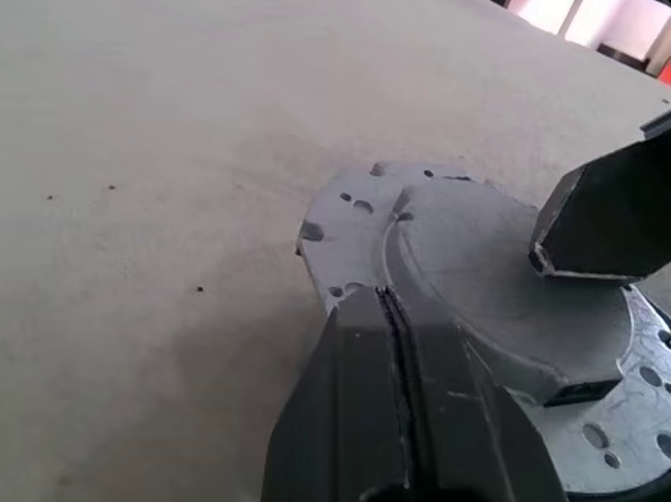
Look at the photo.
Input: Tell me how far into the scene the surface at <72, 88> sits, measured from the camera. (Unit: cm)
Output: 21.3
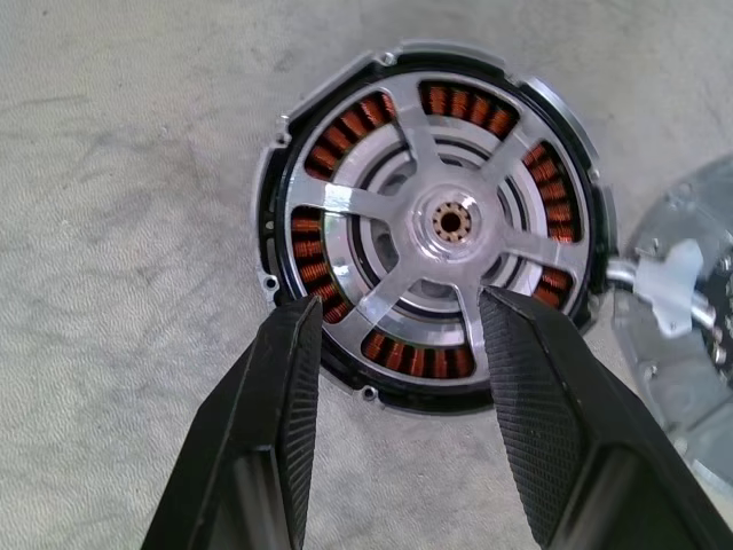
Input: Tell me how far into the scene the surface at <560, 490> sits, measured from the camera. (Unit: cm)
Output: 6.3
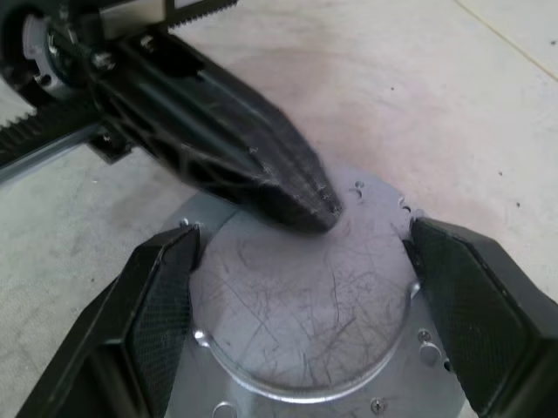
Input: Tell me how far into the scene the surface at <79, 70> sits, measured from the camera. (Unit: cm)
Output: 9.8
